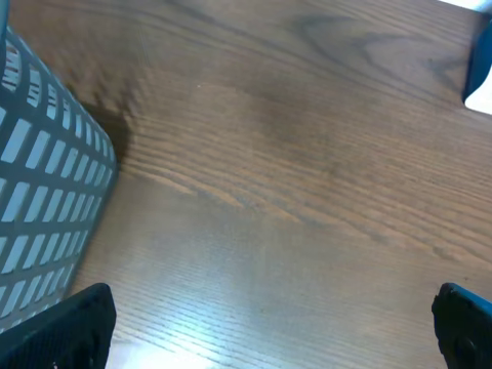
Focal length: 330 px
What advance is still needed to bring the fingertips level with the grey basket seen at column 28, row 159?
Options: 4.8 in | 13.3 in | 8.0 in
4.8 in
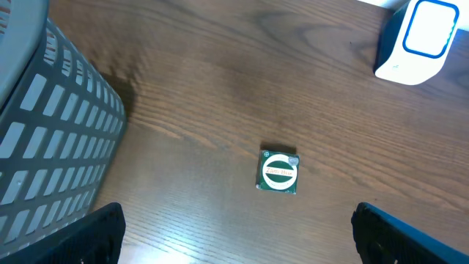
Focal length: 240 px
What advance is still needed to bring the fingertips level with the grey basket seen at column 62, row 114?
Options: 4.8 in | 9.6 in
4.8 in
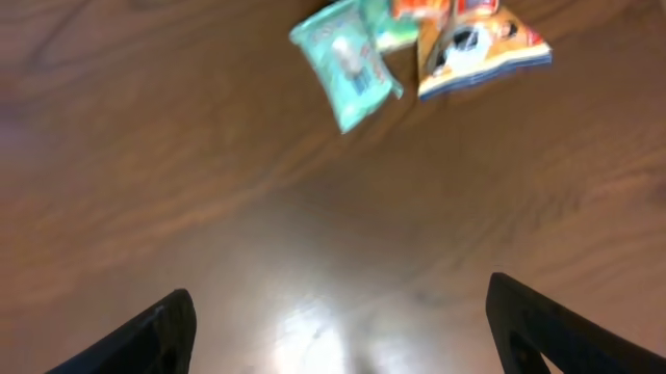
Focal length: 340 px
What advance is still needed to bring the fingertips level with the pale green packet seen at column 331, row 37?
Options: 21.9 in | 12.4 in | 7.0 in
12.4 in
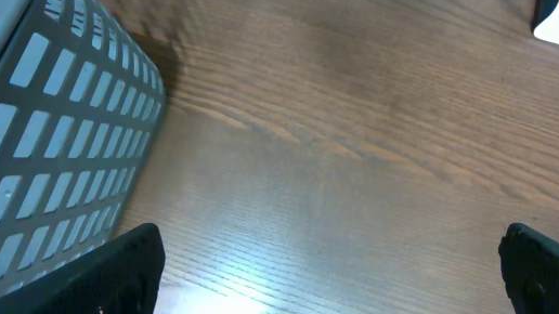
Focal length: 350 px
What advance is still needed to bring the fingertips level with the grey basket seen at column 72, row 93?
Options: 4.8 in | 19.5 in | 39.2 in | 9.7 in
4.8 in
